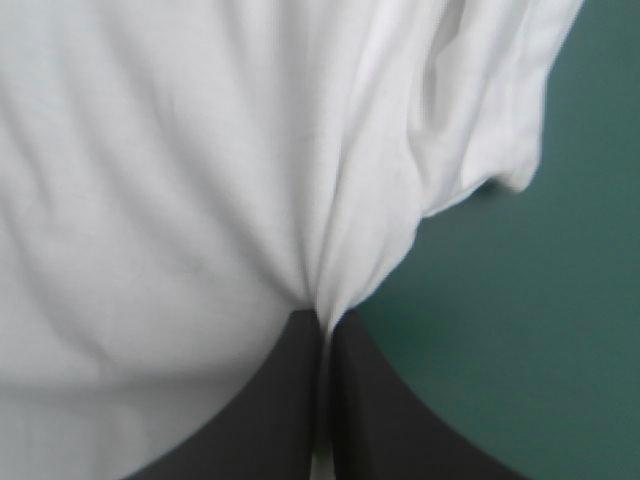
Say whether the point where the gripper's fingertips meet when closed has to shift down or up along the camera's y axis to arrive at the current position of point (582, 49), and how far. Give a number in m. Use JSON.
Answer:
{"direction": "up", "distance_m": 0.096}

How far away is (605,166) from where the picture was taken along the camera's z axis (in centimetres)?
19.0

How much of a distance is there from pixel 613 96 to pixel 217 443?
0.632 ft

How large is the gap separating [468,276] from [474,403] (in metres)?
0.048

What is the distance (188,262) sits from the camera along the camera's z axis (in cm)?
15.7

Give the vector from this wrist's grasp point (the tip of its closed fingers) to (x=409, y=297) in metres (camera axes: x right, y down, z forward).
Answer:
(0.033, -0.001, 0.066)

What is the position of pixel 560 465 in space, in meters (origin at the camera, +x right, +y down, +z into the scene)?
(0.093, 0.095, 0.191)

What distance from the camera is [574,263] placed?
0.621 ft

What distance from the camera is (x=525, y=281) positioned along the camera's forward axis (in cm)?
18.9

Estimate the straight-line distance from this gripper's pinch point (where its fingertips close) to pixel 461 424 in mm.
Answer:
96

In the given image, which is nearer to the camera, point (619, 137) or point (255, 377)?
point (255, 377)

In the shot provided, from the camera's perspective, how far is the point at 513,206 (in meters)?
0.189

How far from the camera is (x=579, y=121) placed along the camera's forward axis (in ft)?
0.623

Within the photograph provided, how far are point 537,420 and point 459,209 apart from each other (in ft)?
0.277

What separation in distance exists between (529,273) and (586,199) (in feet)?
0.117

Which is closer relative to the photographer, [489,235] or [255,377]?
[255,377]

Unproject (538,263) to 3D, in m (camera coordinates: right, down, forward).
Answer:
(0.083, 0.018, 0.189)

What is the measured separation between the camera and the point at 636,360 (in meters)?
0.191

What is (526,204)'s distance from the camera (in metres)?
0.189

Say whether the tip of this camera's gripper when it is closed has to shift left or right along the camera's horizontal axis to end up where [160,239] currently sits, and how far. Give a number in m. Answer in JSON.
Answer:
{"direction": "left", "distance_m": 0.052}

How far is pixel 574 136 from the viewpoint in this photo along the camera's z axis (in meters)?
0.190

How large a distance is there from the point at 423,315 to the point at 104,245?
11.6 cm

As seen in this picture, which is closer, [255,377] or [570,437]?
[255,377]

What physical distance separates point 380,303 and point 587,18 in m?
0.134

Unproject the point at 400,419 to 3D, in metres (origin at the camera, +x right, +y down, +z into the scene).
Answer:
(0.012, 0.030, 0.075)
